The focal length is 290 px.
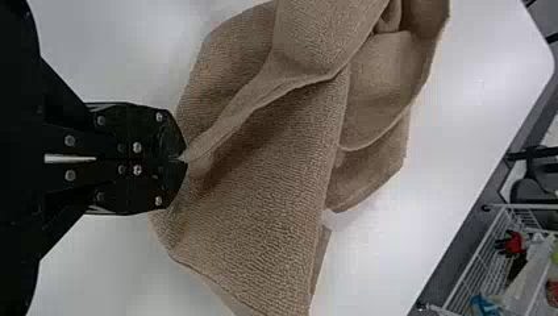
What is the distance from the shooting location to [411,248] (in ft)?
1.012

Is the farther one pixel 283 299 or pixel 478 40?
pixel 478 40

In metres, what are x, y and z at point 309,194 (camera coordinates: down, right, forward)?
(0.023, 0.016, 0.176)

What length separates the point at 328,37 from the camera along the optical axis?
188 mm

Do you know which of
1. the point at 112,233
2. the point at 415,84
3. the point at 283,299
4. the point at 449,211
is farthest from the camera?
the point at 449,211

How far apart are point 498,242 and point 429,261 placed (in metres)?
1.433

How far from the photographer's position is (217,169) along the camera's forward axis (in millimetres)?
212

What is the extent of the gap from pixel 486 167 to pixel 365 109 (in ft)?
0.781

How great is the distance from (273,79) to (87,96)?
0.141 m

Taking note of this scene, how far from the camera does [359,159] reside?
25.9 centimetres

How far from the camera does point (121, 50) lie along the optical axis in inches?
8.89

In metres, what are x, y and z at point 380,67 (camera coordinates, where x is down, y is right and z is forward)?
(-0.081, 0.089, 0.259)

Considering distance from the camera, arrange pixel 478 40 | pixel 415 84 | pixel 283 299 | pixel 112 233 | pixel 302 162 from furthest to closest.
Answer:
1. pixel 478 40
2. pixel 415 84
3. pixel 112 233
4. pixel 302 162
5. pixel 283 299

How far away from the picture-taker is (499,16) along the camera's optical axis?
1.457 feet

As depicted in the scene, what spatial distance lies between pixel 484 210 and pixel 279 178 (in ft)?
5.885

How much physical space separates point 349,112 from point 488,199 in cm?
176.8

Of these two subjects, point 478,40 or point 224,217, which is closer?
point 224,217

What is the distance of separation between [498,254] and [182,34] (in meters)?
1.726

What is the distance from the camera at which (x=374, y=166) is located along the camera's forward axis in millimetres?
256

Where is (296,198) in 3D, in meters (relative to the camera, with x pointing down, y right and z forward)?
(0.025, 0.008, 0.174)

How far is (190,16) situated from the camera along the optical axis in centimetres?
25.2

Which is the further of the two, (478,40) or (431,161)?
(478,40)

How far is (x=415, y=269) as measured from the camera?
30.6 cm
